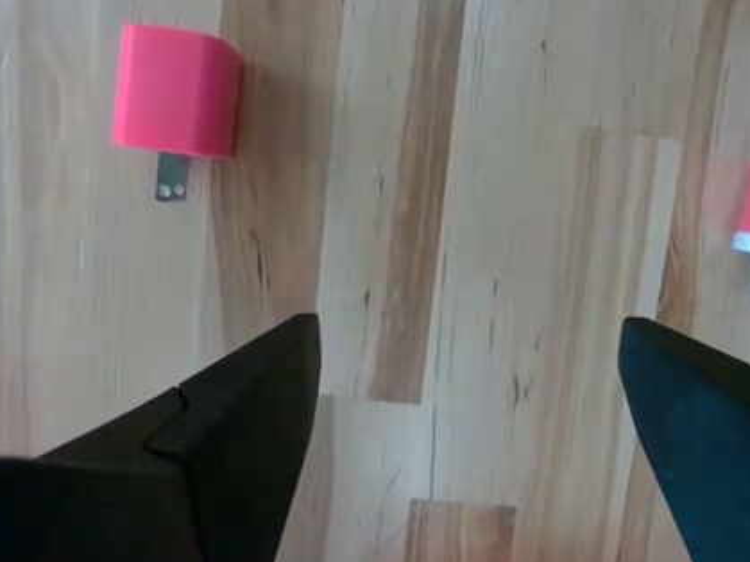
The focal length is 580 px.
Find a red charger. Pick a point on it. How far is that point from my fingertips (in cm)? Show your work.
Where the fingertips would meet: pixel (472, 352), depth ≈ 11.0 cm
Red charger: pixel (178, 65), depth ≈ 18.0 cm
Forward = object depth - fingertip depth = 18.0 - 11.0 = 7.0 cm
Right of the fingertips ≈ -8.5 cm
Down from the fingertips ≈ -7.7 cm
Distance = sqrt(forward^2 + right^2 + down^2) = sqrt(7.0^2 + (-8.5)^2 + (-7.7)^2) = 13.4 cm
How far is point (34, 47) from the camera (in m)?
0.21
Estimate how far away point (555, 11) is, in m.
0.21
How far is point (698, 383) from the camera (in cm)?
8.1
